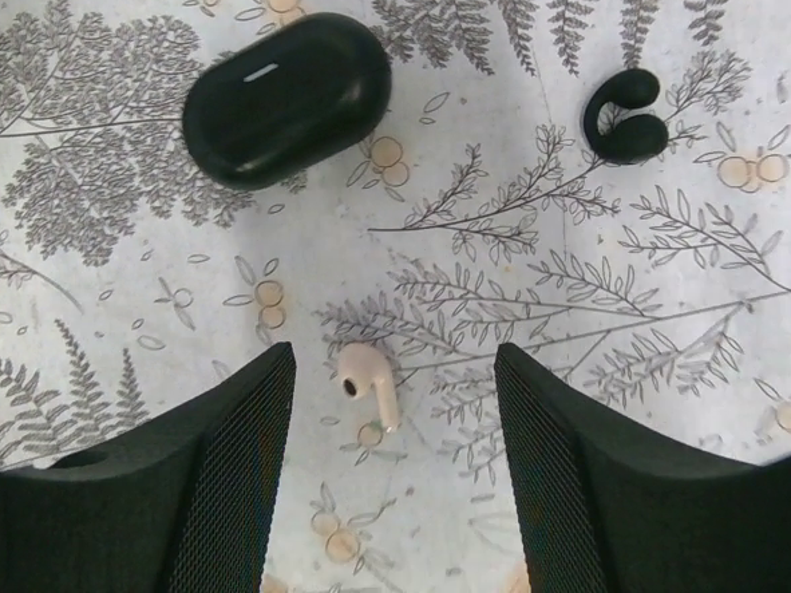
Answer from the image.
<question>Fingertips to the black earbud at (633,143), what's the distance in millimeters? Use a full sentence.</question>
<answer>The gap from the gripper tips to the black earbud at (633,143) is around 89 mm.</answer>
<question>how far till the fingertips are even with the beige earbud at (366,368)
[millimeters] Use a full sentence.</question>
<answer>In the pointing direction, the distance still to close between the jaws and the beige earbud at (366,368) is 16 mm.</answer>
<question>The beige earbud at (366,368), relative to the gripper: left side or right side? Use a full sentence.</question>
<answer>To reach the beige earbud at (366,368), the hand has to go left.</answer>
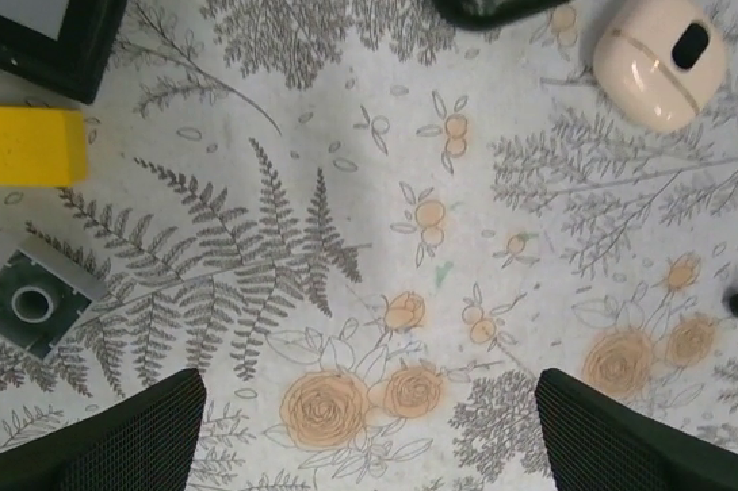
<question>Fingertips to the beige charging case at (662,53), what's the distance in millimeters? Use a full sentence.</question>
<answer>The gap from the gripper tips to the beige charging case is around 175 mm.</answer>
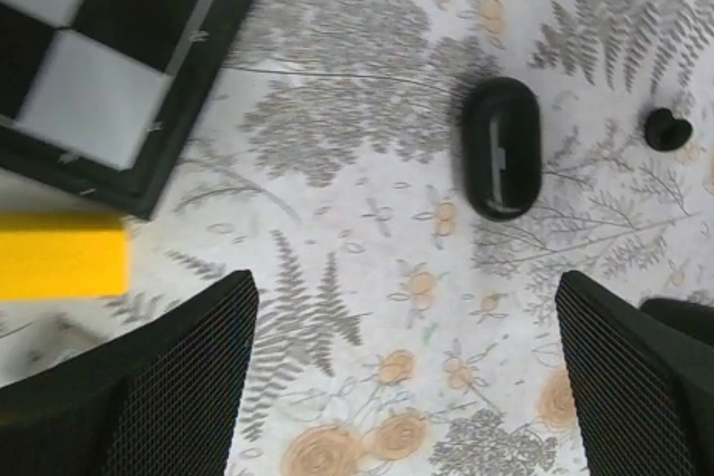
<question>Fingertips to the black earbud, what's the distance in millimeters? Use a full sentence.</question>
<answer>The gap from the gripper tips to the black earbud is around 255 mm.</answer>
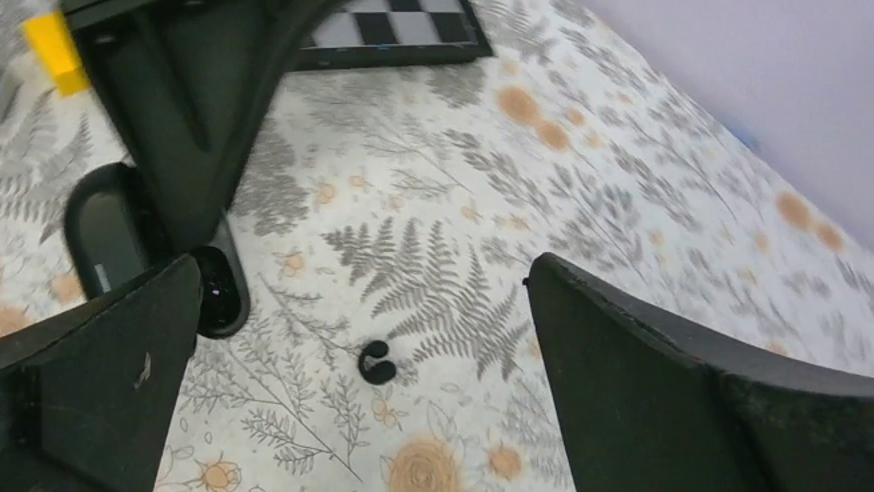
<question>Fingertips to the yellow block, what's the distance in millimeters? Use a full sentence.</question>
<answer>The gap from the gripper tips to the yellow block is around 342 mm.</answer>
